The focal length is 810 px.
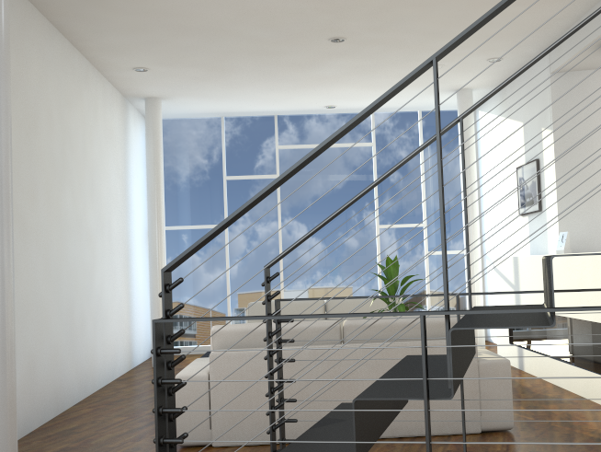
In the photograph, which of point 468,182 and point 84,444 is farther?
point 468,182

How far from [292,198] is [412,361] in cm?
578

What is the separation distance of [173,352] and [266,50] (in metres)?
4.14

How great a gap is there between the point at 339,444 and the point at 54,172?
3404 millimetres

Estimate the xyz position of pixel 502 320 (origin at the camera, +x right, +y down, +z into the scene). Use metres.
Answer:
(0.53, 0.25, 2.11)

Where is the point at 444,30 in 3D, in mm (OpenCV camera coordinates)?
(988, -1337, 5541)

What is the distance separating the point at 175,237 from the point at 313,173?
1.56 metres

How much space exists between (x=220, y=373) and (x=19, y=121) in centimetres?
181

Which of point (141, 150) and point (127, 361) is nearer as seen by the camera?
point (127, 361)

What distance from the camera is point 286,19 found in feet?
17.1

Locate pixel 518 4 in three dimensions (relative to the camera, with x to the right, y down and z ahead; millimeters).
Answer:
(1358, -1378, 5002)

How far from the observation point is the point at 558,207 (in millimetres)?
5965

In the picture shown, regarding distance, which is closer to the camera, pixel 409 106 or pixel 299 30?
pixel 299 30

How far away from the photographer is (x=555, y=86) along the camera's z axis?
600cm

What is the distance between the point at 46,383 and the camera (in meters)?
4.79

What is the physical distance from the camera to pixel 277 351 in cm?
299

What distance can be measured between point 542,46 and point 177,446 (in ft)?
13.1

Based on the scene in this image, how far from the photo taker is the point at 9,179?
3303mm

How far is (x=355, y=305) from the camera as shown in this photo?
6.60 metres

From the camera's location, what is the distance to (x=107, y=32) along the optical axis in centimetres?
538

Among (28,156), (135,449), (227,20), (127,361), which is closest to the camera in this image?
(135,449)

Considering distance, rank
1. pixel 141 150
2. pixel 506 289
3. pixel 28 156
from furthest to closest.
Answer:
pixel 141 150
pixel 506 289
pixel 28 156

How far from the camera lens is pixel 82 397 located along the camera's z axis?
556 centimetres
